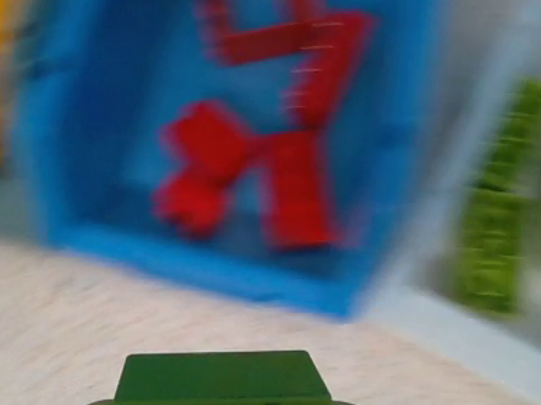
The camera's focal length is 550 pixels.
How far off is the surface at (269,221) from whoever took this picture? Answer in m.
0.292 m

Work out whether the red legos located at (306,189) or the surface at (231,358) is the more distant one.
The red legos located at (306,189)

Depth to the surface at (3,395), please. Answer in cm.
28.3 cm

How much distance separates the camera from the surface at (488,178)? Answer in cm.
30.1 cm

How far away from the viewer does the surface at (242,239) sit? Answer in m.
0.309 m

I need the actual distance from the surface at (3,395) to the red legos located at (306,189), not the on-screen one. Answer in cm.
20.2 cm

